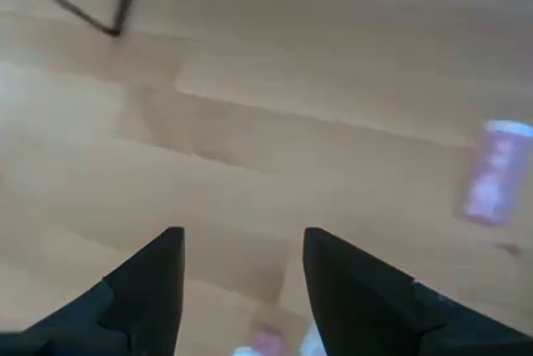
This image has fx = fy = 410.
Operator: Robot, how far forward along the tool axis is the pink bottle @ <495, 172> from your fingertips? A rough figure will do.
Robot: about 14 cm
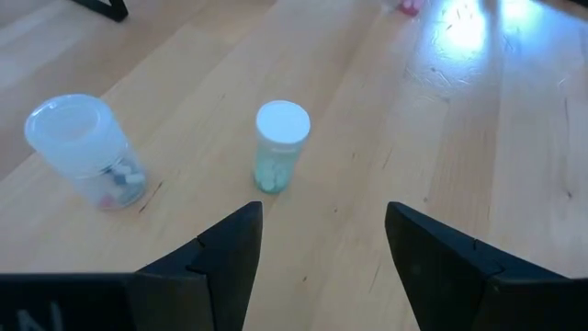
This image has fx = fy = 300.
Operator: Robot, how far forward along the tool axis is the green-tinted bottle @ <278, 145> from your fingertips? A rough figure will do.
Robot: about 4 cm
